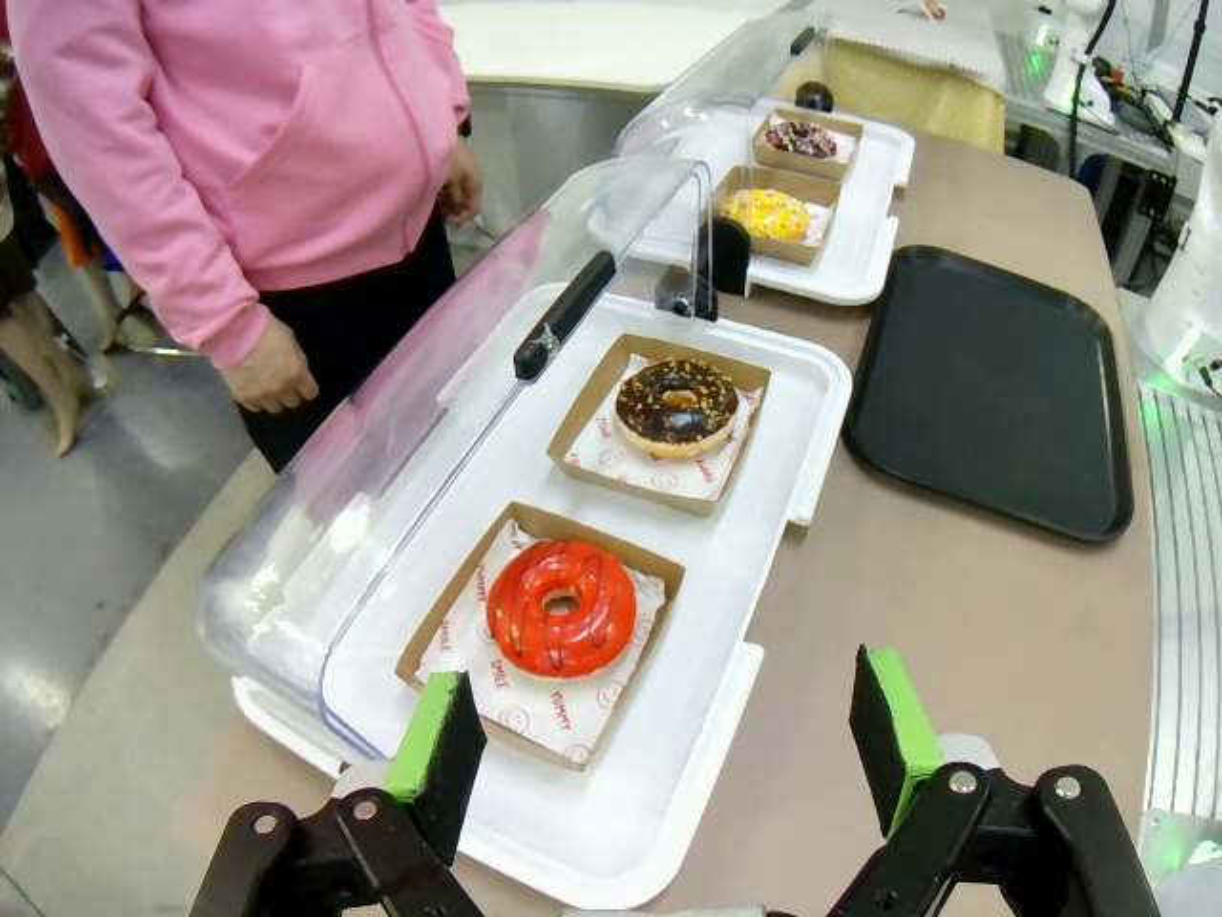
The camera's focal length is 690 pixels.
Operator: Which way should the camera turn, right or left, for the tray near column 986, row 402 to still be visible after whatever is at the centre of the current view has left the frame?
Robot: right
Operator: Moving sideways, through which edge could the tray near column 986, row 402 leave the frame only after the longer trip: left or right?
Robot: left
